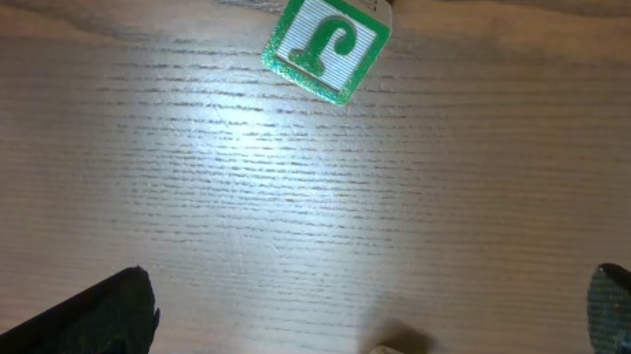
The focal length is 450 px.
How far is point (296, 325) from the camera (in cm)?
23.8
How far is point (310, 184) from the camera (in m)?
0.192
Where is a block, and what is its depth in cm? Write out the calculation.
Position in the image: (329, 37)
Endpoints: (284, 9), (374, 59)
Apparent size = sqrt((374 - 284)^2 + (59 - 9)^2) = 103 px
Real size ≈ 2.9 cm
Depth = focal length * real size / apparent size = 450 * 2.9 / 103 = 12.7 cm
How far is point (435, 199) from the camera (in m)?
0.192
